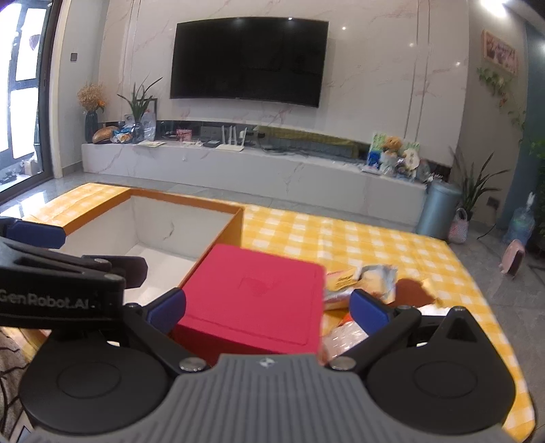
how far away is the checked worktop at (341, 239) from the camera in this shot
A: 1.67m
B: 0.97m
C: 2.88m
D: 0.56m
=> D
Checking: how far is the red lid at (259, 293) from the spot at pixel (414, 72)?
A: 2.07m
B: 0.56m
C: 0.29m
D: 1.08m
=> A
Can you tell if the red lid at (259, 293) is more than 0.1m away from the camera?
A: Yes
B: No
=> A
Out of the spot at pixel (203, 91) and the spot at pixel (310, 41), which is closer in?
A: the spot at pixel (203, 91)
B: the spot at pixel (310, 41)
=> B
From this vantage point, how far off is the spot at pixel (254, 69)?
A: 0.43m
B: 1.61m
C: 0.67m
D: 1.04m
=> B
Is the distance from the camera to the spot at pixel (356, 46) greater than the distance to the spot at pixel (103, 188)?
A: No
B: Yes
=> B
